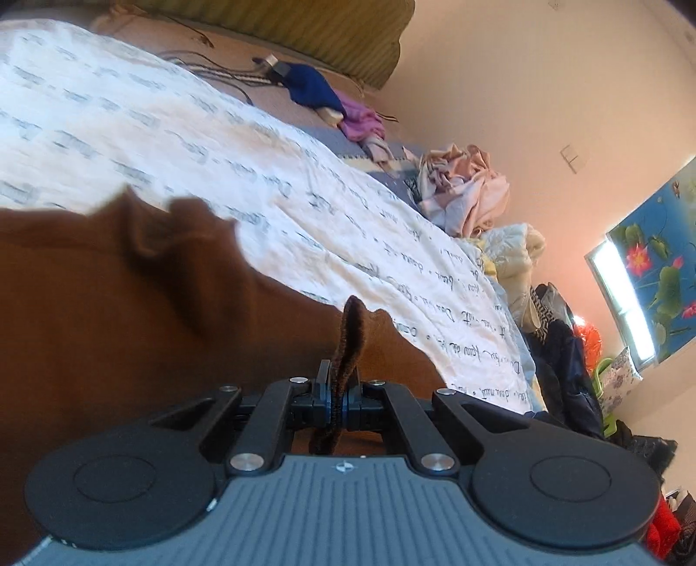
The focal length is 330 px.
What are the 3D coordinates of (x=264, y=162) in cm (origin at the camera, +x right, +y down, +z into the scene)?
(-8.8, -14.4, 33.6)

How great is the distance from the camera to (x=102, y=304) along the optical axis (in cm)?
15.7

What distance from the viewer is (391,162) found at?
96.7 centimetres

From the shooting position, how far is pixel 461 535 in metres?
0.040

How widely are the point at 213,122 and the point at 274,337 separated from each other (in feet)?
0.804

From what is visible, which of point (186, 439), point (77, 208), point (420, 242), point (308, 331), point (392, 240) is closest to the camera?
point (186, 439)

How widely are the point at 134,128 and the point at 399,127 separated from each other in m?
1.467

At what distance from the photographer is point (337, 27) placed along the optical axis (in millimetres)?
1006

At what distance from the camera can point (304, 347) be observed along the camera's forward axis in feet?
0.843

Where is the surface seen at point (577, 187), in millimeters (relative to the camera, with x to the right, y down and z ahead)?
(1451, -641, 1552)

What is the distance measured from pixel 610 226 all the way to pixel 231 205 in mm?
2224

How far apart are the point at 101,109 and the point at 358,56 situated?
1507 millimetres

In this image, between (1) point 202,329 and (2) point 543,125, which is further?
(2) point 543,125

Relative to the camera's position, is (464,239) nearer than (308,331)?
No

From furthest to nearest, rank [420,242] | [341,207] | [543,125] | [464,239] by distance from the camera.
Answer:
[543,125]
[464,239]
[420,242]
[341,207]

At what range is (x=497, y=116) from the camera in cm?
160.8

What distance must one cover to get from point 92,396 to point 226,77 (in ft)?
2.148

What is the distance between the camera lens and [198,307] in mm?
194

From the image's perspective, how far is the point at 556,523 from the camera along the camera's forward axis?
0.036 metres

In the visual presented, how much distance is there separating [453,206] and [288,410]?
804 mm

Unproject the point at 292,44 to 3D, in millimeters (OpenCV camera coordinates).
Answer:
(-192, -940, 964)

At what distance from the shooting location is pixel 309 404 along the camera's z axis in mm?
97

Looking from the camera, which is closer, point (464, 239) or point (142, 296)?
point (142, 296)
